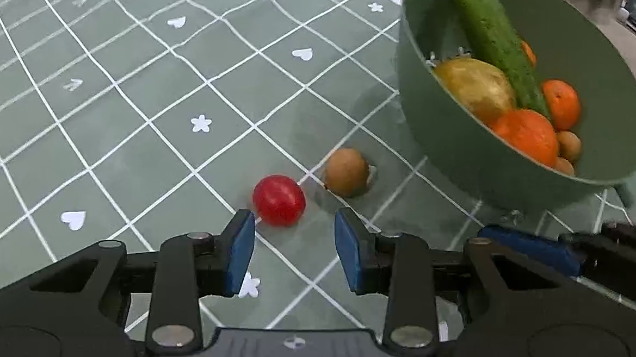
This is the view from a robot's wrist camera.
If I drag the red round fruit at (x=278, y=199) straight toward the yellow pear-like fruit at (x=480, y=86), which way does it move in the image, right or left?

Right.

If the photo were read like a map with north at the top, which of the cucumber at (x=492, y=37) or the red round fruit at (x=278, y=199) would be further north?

The cucumber.

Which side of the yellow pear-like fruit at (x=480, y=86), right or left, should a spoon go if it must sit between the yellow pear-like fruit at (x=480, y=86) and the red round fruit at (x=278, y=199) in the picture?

Left.

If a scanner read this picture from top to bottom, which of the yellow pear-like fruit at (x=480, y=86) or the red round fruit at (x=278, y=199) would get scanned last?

The red round fruit.

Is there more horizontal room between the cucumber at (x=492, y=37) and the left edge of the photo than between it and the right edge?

Yes.

